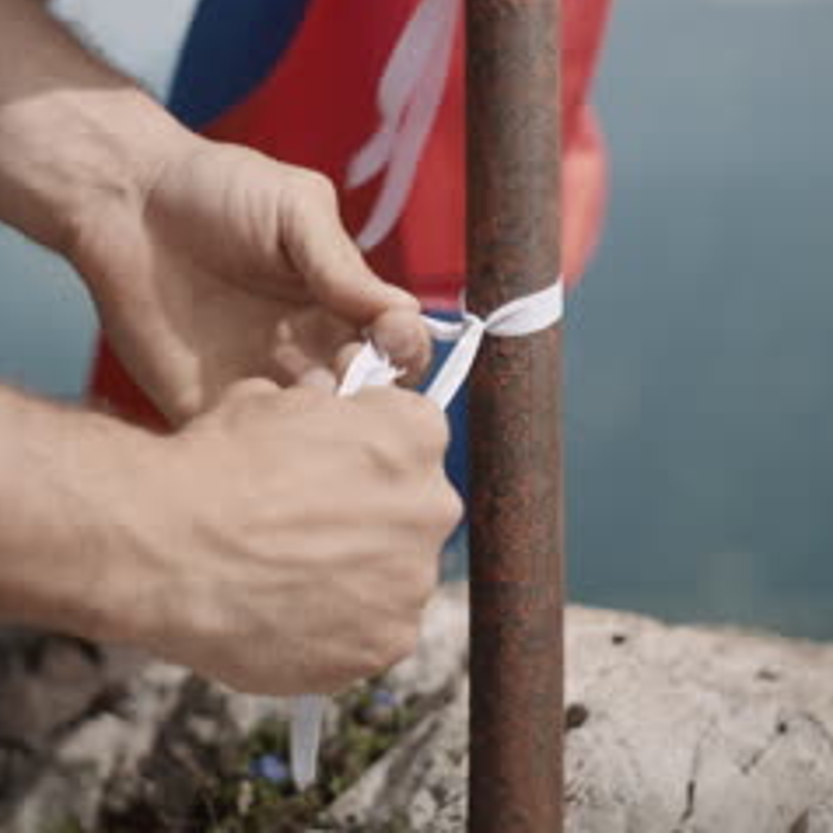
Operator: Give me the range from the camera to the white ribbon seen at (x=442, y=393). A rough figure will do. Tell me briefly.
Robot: Maybe 35 inches.
